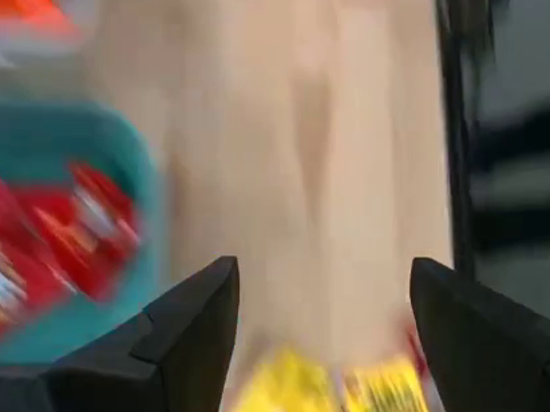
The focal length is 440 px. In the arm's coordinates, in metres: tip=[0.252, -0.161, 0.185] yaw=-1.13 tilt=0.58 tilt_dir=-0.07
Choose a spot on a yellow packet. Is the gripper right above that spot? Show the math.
Yellow packet: at (285, 409)
Spot straight below the gripper: (218, 274)
Gap right in the picture ≈ 0.045 m
Gap up in the picture ≈ -0.088 m
Picture right, in the arm's axes = (cos(yaw), sin(yaw)) = (cos(-1.13), sin(-1.13)) = (0.427, -0.904)
Picture up, in the arm's axes = (-sin(yaw), cos(yaw)) = (0.904, 0.427)
Move = gap right · picture right + gap up · picture up = 0.045 · (0.427, -0.904) + (-0.088) · (0.904, 0.427) = (-0.060, -0.078) m
Goal = tip + move = (0.252, -0.161) + (-0.060, -0.078) = (0.192, -0.239) m
Length of the move = √((-0.060)² + (-0.078)²) = 0.098 m
Lined up (within 0.02 m)? 0.098 ≥ 0.02, so no
